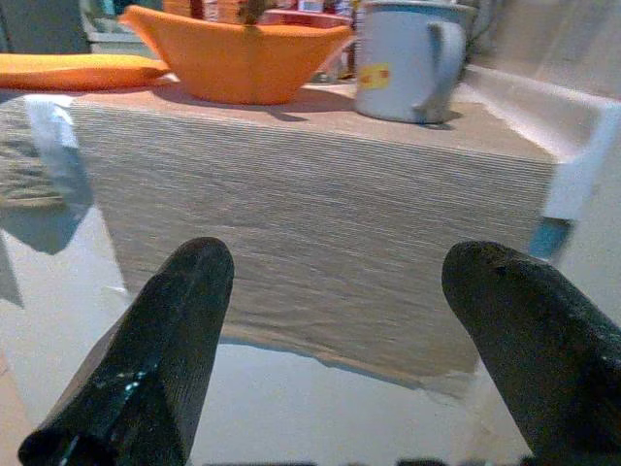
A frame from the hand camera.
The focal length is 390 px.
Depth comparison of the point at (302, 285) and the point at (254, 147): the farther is the point at (302, 285).
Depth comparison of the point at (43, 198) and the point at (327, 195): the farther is the point at (43, 198).
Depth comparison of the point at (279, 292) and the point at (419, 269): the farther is the point at (279, 292).
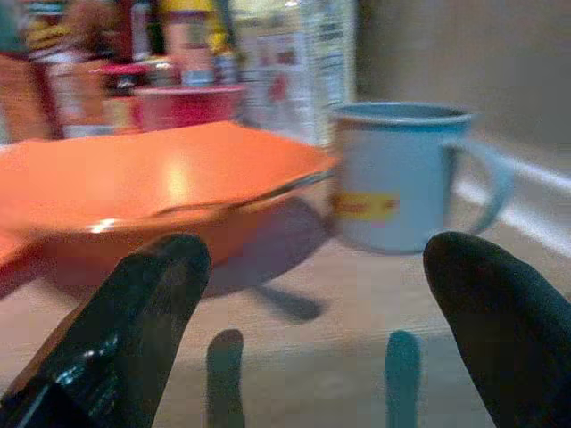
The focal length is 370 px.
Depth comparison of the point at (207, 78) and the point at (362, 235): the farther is the point at (207, 78).
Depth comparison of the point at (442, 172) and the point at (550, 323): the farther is the point at (442, 172).
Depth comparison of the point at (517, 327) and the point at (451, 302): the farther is the point at (451, 302).
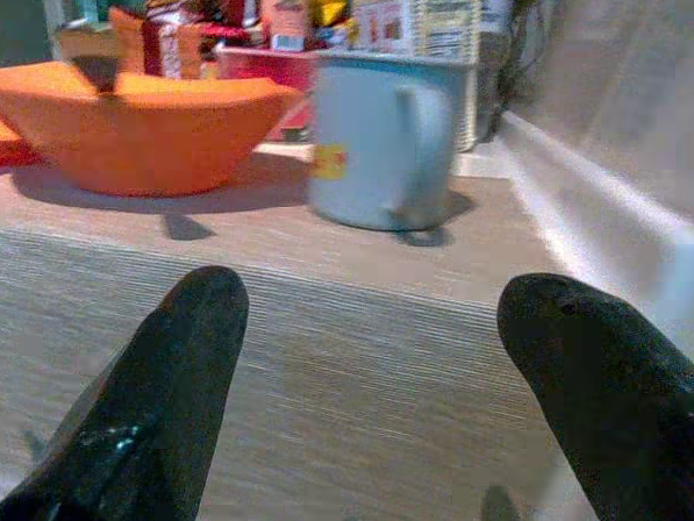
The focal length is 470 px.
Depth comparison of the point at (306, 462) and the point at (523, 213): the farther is the point at (523, 213).
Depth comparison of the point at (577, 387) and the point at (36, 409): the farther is the point at (36, 409).
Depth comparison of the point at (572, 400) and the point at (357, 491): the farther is the point at (357, 491).
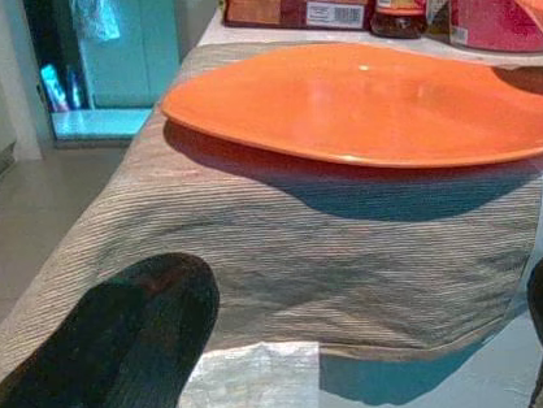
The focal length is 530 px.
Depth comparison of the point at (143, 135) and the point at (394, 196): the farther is the point at (143, 135).
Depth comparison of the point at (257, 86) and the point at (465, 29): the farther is the point at (465, 29).
